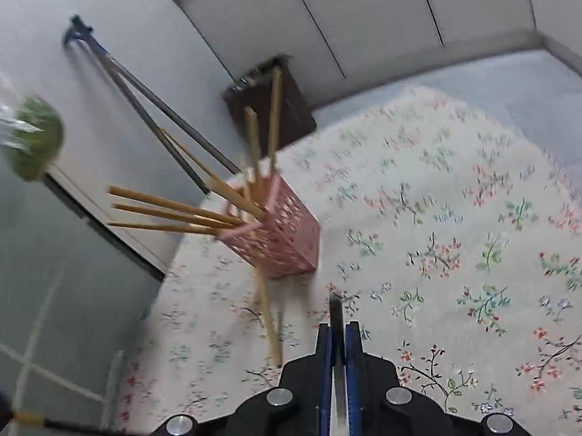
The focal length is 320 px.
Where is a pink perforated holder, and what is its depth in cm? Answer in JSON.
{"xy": [282, 243], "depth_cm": 33.0}
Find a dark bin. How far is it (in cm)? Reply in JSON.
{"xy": [253, 91], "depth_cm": 90.6}
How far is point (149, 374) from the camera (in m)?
0.386
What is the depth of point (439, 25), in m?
0.902
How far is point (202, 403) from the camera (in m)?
0.325
